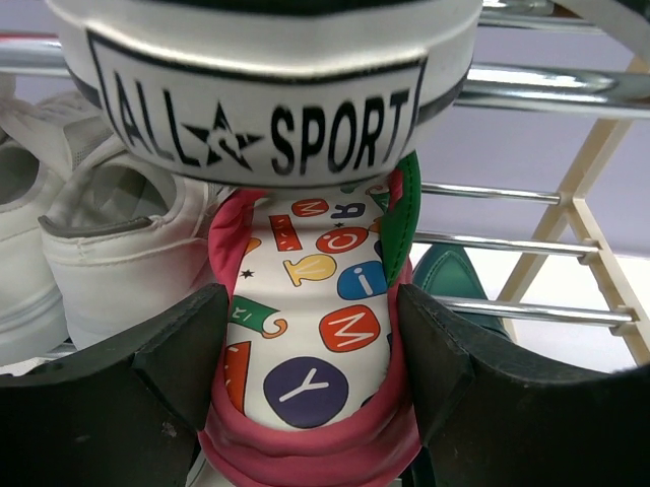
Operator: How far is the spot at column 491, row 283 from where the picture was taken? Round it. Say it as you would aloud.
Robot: forty-nine centimetres
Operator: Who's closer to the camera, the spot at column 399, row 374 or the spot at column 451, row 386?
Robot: the spot at column 451, row 386
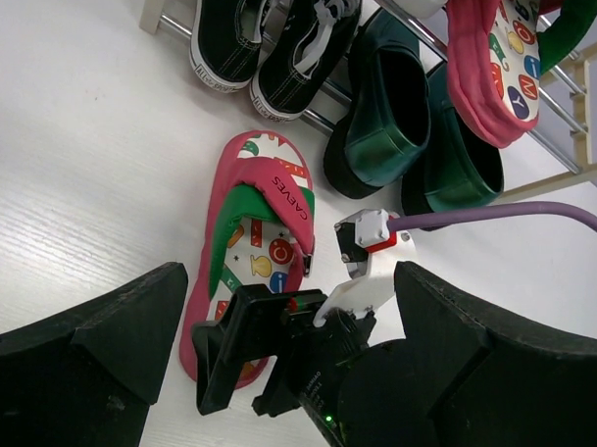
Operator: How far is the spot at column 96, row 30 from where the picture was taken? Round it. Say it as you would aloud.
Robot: thirty-seven centimetres
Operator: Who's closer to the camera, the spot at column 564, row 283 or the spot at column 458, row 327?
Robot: the spot at column 458, row 327
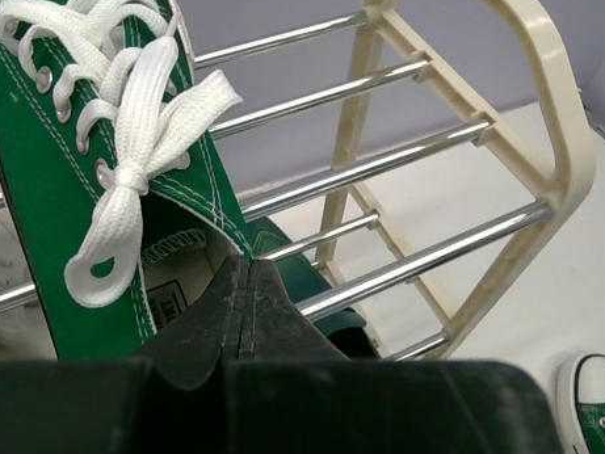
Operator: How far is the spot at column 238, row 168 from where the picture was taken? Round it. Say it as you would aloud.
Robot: sixty-four centimetres
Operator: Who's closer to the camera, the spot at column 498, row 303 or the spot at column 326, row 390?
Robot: the spot at column 326, row 390
